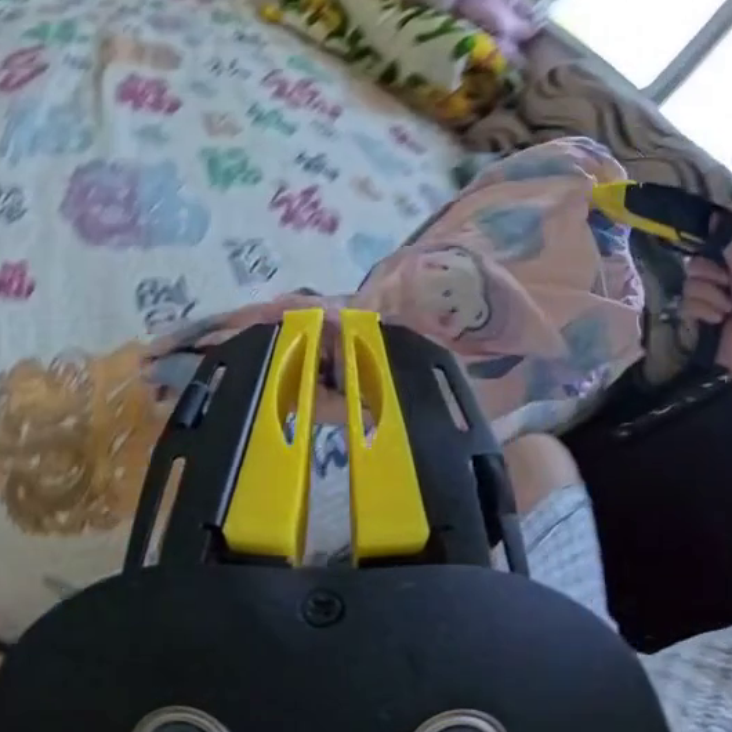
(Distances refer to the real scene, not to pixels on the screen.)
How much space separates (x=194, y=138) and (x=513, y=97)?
1189 millimetres

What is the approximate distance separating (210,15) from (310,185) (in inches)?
32.19

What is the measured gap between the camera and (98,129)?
0.402 meters

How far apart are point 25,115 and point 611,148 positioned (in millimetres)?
1353

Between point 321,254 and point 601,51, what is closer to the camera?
point 321,254

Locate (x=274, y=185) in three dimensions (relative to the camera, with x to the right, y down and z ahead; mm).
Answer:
(-139, -272, 535)

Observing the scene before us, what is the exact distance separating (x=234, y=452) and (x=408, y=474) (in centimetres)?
3.6

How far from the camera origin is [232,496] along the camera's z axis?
0.072 metres

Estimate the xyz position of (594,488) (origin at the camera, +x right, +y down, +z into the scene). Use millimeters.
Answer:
(461, 259, 704)

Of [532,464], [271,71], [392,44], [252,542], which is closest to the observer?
[252,542]

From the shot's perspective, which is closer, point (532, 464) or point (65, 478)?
point (65, 478)

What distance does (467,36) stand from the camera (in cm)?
86.3

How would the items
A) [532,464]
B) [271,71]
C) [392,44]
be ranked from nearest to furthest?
[532,464]
[271,71]
[392,44]

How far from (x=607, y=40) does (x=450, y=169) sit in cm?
115.3

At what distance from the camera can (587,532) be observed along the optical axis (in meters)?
0.413

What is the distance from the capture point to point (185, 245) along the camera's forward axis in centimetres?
40.7

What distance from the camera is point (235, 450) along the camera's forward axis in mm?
79

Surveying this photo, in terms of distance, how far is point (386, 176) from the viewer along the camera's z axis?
731mm

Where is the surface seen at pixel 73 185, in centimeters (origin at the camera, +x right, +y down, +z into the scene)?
(-35.5, -20.7, 35.0)

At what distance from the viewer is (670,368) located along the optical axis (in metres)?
0.863

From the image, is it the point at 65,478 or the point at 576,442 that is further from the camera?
the point at 576,442

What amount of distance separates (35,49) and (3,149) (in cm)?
36.7

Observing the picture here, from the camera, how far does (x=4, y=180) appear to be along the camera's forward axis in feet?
0.964
